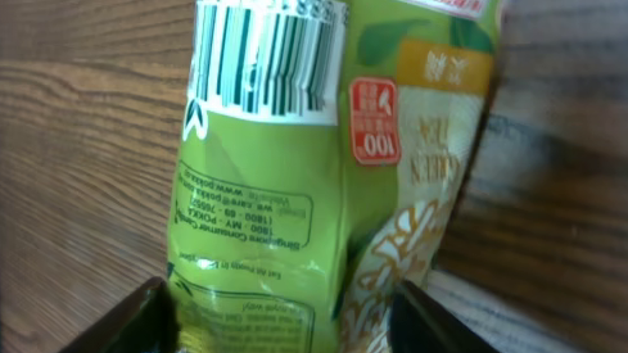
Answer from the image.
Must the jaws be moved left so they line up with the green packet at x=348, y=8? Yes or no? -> No
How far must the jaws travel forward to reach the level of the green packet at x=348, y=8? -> 8 mm or so.
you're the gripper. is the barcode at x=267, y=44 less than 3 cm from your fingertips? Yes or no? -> No
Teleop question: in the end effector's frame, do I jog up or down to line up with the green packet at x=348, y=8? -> Go up.
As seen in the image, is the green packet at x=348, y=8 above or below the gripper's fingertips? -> In the image, the green packet at x=348, y=8 is above the gripper's fingertips.
